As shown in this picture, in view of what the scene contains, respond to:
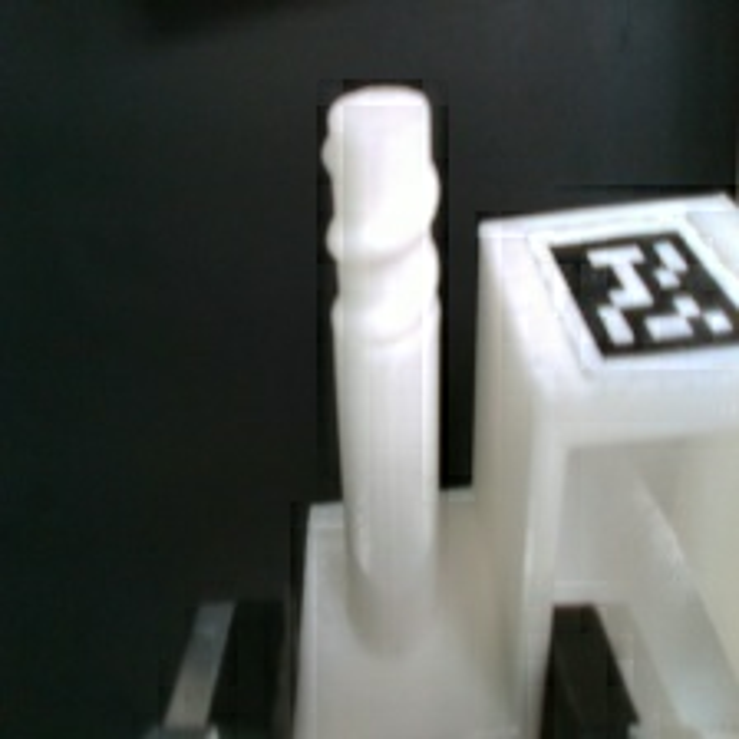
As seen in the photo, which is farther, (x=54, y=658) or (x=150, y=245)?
(x=54, y=658)

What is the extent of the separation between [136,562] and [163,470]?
0.77 inches

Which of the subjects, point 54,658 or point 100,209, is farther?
point 54,658

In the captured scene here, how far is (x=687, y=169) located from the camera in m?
0.14

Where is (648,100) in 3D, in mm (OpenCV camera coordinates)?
(70, -38, 134)

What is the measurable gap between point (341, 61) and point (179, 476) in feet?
0.26

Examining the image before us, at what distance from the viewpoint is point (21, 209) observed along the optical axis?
135mm

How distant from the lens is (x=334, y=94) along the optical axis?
0.13 metres

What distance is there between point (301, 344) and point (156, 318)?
0.128 feet

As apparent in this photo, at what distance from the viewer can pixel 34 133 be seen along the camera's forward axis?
0.430ft

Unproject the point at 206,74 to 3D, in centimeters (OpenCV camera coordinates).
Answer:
(-4.2, -4.0, 13.0)

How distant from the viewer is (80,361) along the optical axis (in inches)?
5.63

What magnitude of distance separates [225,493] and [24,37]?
3.24 inches

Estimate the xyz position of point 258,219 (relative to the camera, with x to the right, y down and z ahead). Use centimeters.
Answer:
(-3.1, -2.1, 13.7)

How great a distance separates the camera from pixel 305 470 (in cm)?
15.1

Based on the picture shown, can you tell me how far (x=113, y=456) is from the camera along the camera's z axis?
14.8 centimetres

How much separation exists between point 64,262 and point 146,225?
23 millimetres

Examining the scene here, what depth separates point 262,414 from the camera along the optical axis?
148 millimetres

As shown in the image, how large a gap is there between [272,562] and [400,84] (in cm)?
8.6

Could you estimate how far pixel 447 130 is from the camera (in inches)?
5.30
